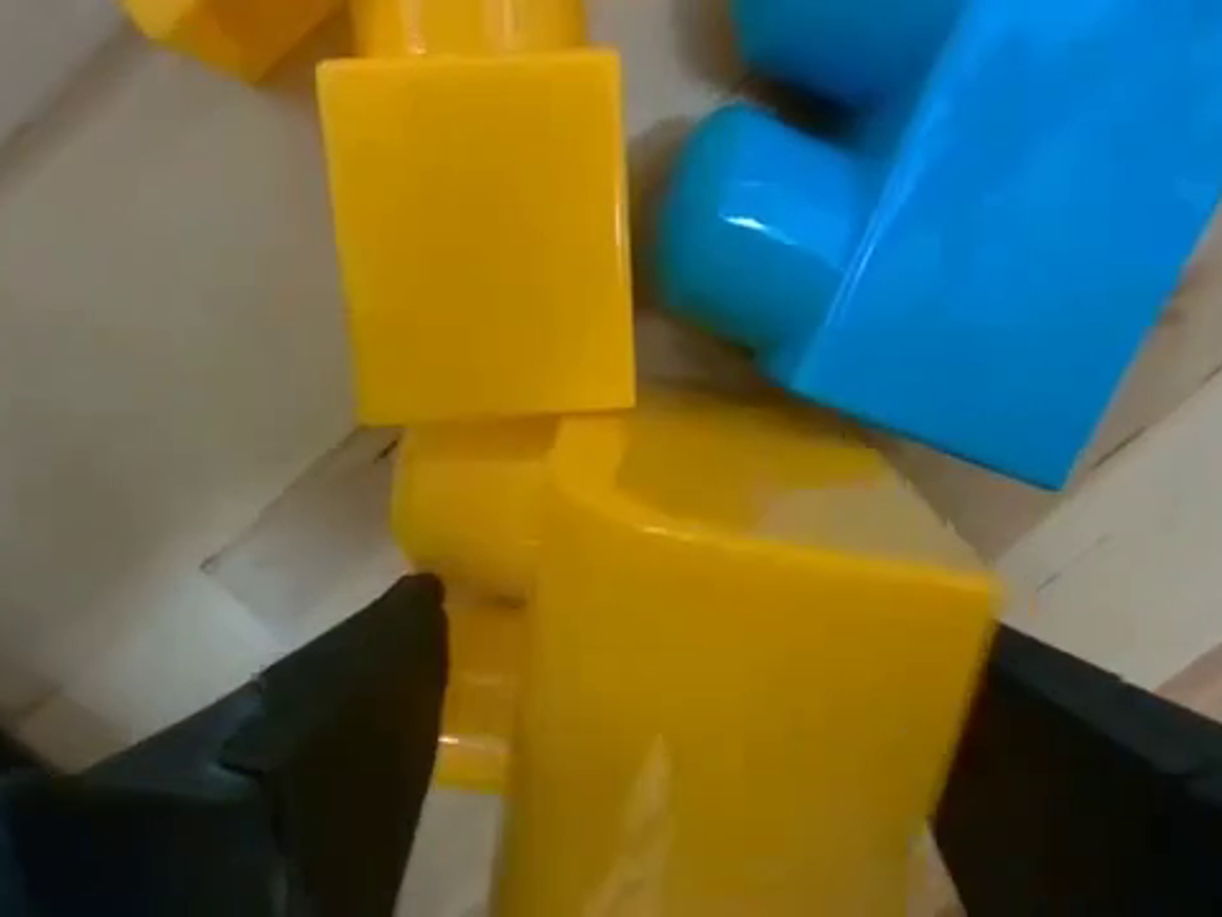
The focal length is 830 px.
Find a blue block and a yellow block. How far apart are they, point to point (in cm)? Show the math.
Blue block: at (940, 253), depth: about 9.2 cm
Yellow block: at (474, 149), depth: about 8.3 cm
Difference in the image plane: about 5.2 cm
Depth difference = 9.2 - 8.3 = 0.9 cm
Distance = sqrt(difference in the image plane^2 + depth difference^2) = sqrt(5.2^2 + 0.9^2) = 5.3 cm
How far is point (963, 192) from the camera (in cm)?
9.0
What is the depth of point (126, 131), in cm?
10.8
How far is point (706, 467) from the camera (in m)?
0.085
